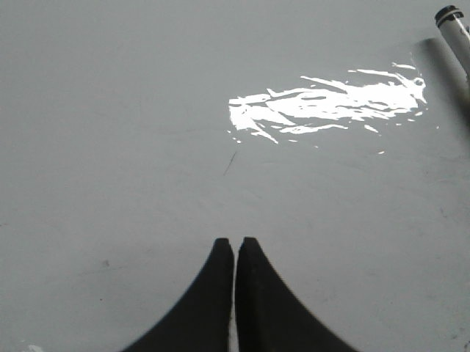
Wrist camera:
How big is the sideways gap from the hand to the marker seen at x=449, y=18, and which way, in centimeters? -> Probably 13.3 cm to the right.
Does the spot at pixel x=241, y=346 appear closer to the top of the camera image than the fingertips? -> No.
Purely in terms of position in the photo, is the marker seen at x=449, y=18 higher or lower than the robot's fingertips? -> In the photo, the marker seen at x=449, y=18 appears higher than the robot's fingertips.
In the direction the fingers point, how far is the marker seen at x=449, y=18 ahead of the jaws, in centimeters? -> Approximately 14.1 cm.
